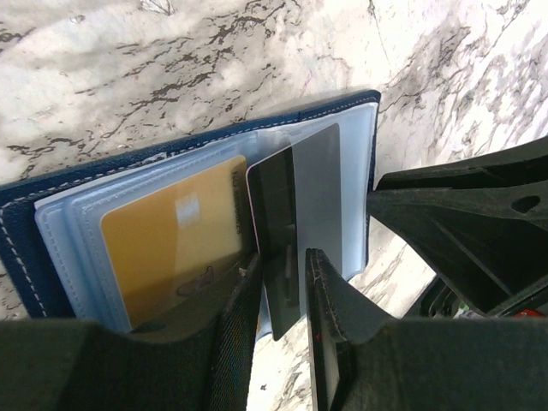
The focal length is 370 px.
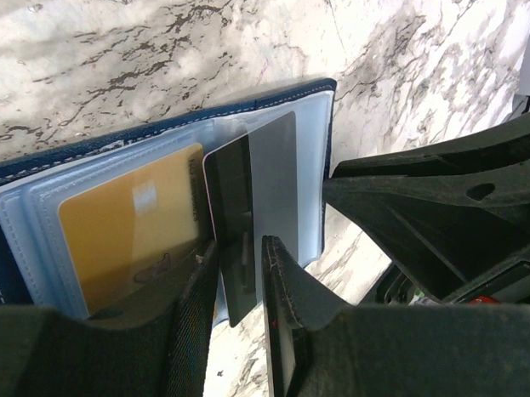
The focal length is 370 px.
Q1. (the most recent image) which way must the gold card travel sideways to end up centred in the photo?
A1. Right.

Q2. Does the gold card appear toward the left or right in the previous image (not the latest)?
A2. Left.

